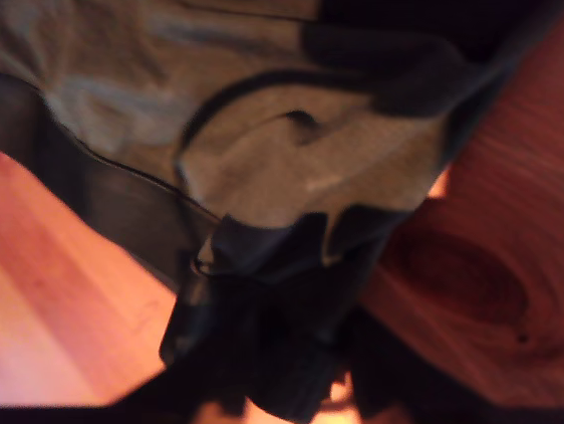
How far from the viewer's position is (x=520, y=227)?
0.341 feet

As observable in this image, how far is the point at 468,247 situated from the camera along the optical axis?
4.37 inches

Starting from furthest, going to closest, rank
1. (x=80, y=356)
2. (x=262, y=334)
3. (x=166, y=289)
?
(x=80, y=356) > (x=166, y=289) > (x=262, y=334)

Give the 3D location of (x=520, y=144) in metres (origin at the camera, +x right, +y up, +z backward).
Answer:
(0.053, 0.015, -0.102)

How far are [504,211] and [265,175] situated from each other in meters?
0.06

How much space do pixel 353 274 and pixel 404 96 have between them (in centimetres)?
4.4

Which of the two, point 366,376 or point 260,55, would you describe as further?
point 260,55

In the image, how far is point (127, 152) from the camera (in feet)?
0.53

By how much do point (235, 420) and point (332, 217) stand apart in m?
0.05

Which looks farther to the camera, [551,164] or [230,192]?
[230,192]

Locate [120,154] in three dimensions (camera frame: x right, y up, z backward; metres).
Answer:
(-0.057, 0.021, -0.164)

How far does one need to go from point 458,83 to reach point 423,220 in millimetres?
35

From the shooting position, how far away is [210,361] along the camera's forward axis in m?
0.09

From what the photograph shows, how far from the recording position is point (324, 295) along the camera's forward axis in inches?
4.48

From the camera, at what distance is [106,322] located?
0.637 ft

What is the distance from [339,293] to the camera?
0.372 feet

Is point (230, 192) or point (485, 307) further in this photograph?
point (230, 192)

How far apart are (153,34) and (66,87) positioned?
0.157 ft

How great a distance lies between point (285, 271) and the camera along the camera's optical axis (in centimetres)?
11.6

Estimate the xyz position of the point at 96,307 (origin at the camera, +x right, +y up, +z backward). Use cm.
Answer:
(-7.9, -4.1, -19.7)

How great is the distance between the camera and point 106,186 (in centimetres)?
17.1

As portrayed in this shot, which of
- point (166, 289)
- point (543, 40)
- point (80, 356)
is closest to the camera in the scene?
point (543, 40)

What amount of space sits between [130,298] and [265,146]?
97mm
